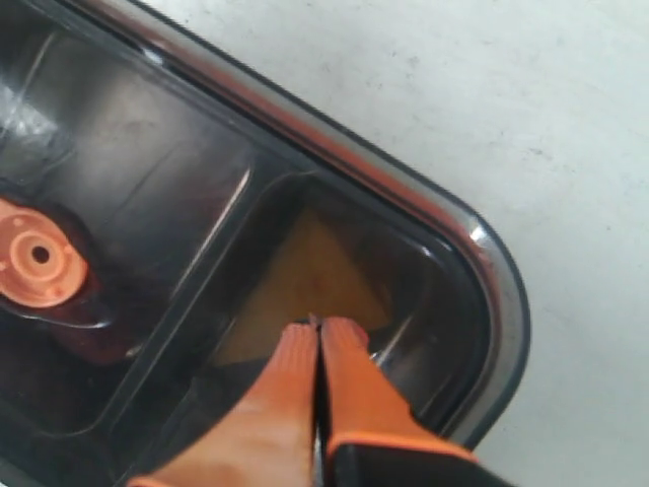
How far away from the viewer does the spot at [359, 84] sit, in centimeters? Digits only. 19.4
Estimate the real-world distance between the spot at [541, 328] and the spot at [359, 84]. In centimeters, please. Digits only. 11.9
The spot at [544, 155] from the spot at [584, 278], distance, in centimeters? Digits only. 4.9
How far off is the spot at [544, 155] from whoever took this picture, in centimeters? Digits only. 18.7
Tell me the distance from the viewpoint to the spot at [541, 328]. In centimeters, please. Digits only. 19.7
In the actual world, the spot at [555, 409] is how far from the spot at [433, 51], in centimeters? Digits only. 14.8
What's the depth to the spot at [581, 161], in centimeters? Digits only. 18.6
